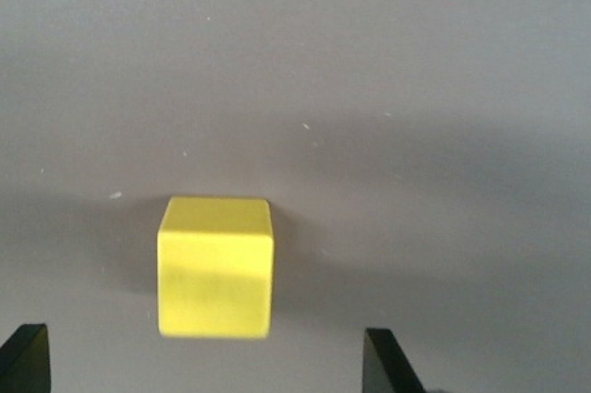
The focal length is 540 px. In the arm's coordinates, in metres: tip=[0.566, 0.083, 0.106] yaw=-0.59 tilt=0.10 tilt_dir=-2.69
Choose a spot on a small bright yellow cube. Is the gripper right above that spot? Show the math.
Small bright yellow cube: pixel (213, 240)
Going straight down, the gripper lands at: (227, 256)
Error right in the image ≈ -0.006 m
Error up in the image ≈ 0.007 m
Image right, in the arm's axes = (cos(yaw), sin(yaw)) = (cos(-0.59), sin(-0.59)) = (0.831, -0.556)
Image up, in the arm's axes = (-sin(yaw), cos(yaw)) = (0.556, 0.831)
Move = error right × image right + error up × image up = -0.006 × (0.831, -0.556) + 0.007 × (0.556, 0.831) = (-0.001, 0.009) m
Goal = tip + move = (0.566, 0.083) + (-0.001, 0.009) = (0.565, 0.092) m
Distance to move = √((-0.001)² + 0.009²) = 0.009 m
Lined up (within 0.02 m)? 0.009 < 0.02, so yes
